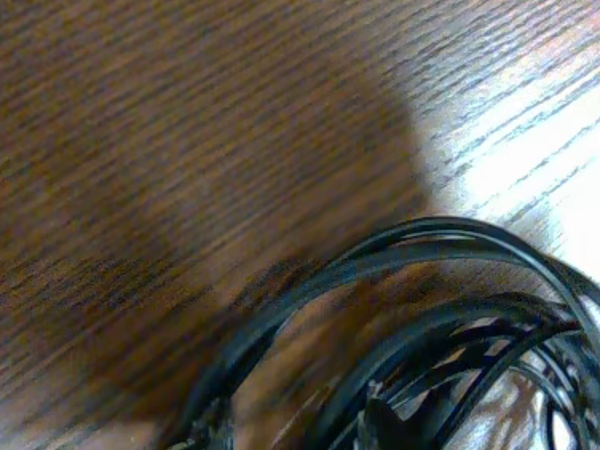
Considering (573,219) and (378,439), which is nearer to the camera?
(378,439)

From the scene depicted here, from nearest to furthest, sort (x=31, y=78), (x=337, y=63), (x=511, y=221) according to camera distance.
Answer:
(x=31, y=78) → (x=337, y=63) → (x=511, y=221)

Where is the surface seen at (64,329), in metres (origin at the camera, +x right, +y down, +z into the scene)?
(-0.038, 0.017, 0.083)

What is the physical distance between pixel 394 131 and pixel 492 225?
38mm

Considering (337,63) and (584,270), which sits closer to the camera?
(337,63)

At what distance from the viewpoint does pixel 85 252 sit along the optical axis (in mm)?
82

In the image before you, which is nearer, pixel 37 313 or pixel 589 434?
pixel 37 313

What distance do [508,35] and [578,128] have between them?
0.036 meters

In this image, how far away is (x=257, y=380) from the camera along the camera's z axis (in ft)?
0.332

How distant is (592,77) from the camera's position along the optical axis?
0.133 metres

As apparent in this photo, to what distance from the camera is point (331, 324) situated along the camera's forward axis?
0.352 ft

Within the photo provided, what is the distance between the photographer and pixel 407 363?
0.117 metres

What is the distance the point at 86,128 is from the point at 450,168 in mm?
75

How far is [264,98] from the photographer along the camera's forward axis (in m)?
0.091

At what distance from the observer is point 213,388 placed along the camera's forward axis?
0.319 ft

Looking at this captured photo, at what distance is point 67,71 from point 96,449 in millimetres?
63

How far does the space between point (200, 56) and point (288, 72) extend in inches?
0.63

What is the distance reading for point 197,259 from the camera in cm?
9.1

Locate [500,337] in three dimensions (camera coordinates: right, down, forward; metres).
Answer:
(0.051, 0.029, 0.129)

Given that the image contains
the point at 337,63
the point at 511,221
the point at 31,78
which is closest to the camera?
the point at 31,78

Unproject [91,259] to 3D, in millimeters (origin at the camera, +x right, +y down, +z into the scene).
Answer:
(-33, 6, 83)

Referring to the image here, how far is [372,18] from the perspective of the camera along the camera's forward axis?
0.099m
